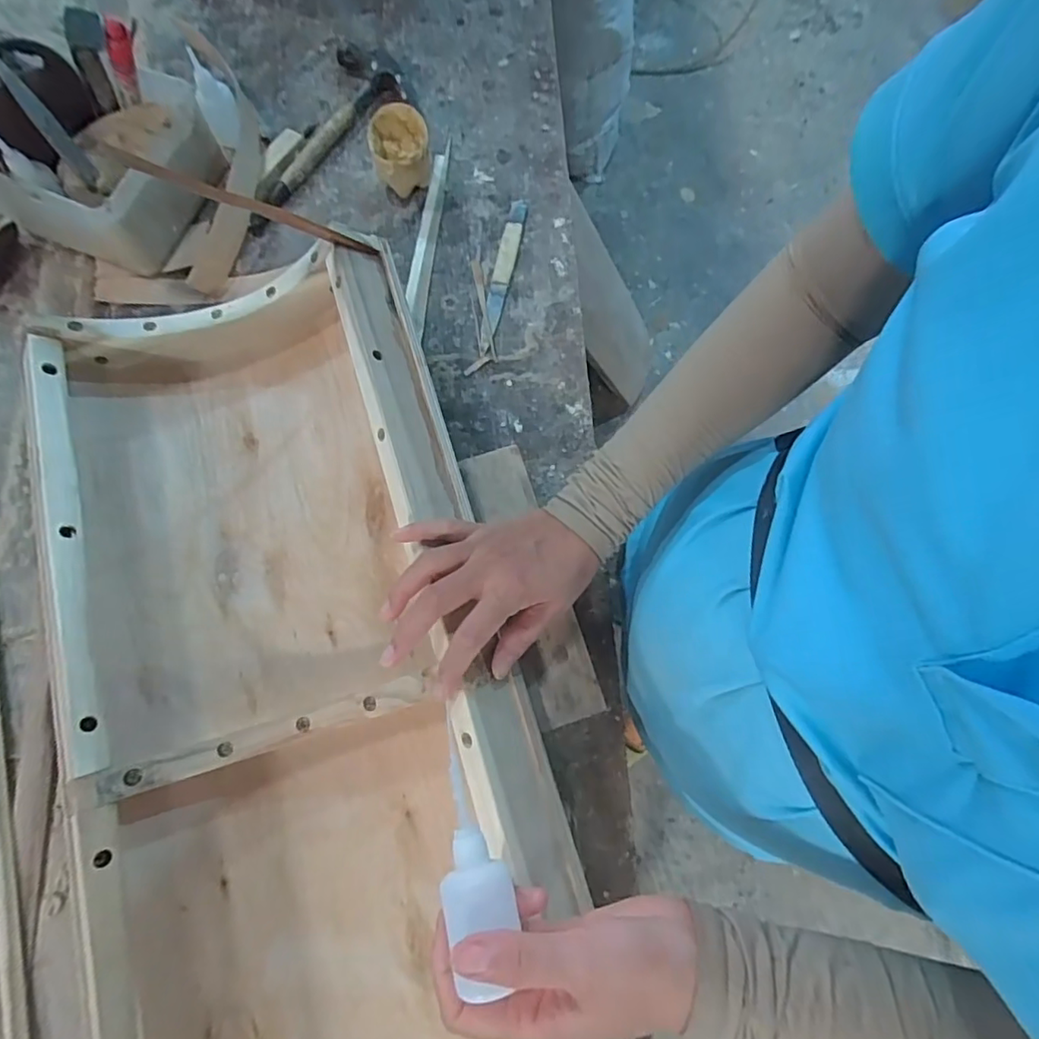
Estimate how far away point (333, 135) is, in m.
0.56
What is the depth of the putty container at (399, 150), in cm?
55.0
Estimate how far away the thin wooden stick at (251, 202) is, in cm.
38.8
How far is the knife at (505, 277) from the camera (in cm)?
54.8
